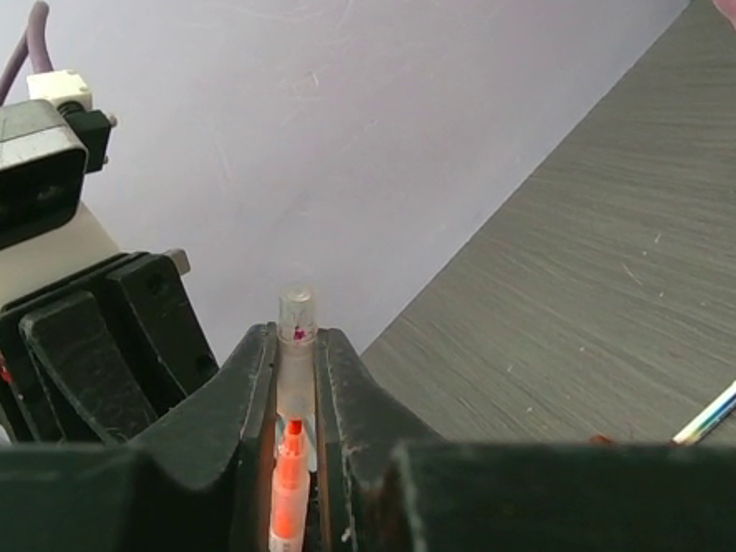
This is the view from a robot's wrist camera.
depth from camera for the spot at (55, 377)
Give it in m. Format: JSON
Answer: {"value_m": 0.185}
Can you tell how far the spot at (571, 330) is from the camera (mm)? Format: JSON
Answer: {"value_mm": 572}
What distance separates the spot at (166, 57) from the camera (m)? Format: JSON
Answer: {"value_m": 0.690}
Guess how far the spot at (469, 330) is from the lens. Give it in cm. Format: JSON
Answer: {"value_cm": 67.1}
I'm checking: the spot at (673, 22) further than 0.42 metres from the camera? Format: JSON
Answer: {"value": true}
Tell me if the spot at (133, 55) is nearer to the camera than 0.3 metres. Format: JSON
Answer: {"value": false}
